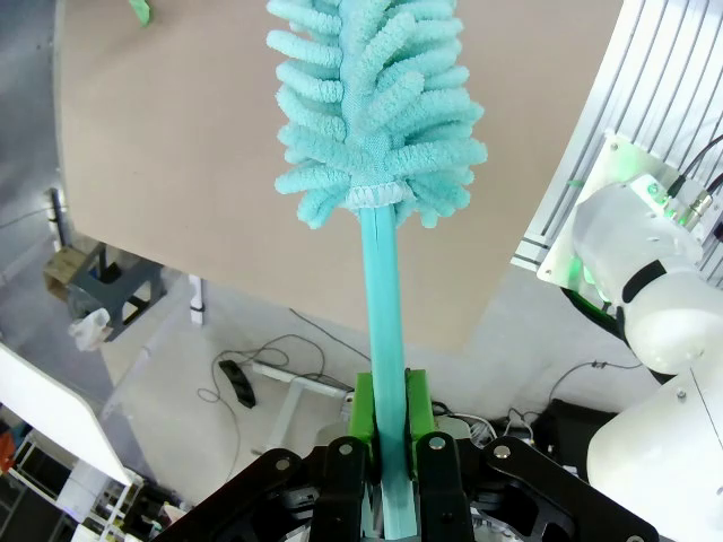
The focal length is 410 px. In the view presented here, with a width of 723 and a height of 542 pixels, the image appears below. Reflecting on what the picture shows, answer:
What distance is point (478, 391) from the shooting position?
176.1 cm

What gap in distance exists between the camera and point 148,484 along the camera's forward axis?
12.653 ft

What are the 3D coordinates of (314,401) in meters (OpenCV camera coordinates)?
(-0.262, 0.633, 2.029)

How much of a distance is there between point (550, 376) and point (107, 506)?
498.2 centimetres

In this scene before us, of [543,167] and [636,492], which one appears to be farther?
[543,167]

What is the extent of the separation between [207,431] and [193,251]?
251.9 cm

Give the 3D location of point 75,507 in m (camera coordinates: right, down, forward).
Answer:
(-3.225, 2.549, 3.195)

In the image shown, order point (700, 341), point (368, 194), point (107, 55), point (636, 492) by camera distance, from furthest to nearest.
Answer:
point (107, 55) > point (700, 341) > point (636, 492) > point (368, 194)

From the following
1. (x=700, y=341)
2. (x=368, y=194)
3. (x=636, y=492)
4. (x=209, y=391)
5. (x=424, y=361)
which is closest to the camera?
(x=368, y=194)

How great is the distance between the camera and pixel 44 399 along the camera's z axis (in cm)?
99.6

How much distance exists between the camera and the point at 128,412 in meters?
2.79

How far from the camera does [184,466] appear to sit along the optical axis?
3.13 metres

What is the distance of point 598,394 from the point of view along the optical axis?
1.66m

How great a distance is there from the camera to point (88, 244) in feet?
5.93

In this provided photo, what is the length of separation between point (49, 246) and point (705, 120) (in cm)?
275.4

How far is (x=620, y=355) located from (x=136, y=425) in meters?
3.42

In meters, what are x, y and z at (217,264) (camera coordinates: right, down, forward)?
(-0.191, -0.017, 0.506)

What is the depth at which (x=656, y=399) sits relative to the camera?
26.6 cm

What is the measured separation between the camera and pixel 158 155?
16.79 inches

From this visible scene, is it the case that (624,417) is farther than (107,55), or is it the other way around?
(107,55)

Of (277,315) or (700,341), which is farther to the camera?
(277,315)

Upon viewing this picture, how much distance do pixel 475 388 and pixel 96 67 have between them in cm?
177.0

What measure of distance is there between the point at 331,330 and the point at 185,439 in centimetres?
189.3
